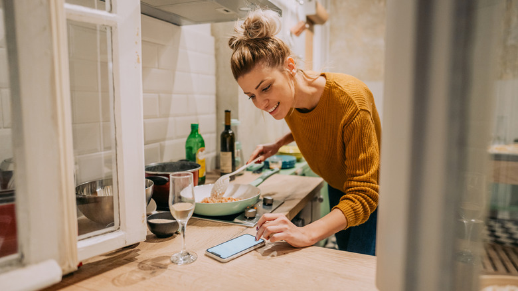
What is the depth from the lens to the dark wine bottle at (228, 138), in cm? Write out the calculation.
Edges: (227, 109), (227, 173)
True size across the line of sight ~ 35.0 cm
Size in pixels = 173 - 109 = 64 px
Focal length ~ 330 px
Depth = focal length * true size / size in pixels = 330 * 35.0 / 64 = 180.5 cm
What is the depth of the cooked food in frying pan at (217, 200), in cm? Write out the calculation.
Edges: (202, 200), (239, 200)
True size across the line of sight ~ 14.6 cm
Size in pixels = 239 - 202 = 37 px
Depth = focal length * true size / size in pixels = 330 * 14.6 / 37 = 130.2 cm
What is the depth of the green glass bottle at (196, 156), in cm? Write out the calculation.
Edges: (197, 123), (198, 184)
True size across the line of sight ~ 31.9 cm
Size in pixels = sqrt((198 - 197)**2 + (184 - 123)**2) = 61 px
Depth = focal length * true size / size in pixels = 330 * 31.9 / 61 = 172.6 cm
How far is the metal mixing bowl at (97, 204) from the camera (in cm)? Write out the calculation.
Edges: (102, 178), (102, 225)
True size across the line of sight ~ 11.9 cm
Size in pixels = 225 - 178 = 47 px
Depth = focal length * true size / size in pixels = 330 * 11.9 / 47 = 83.6 cm
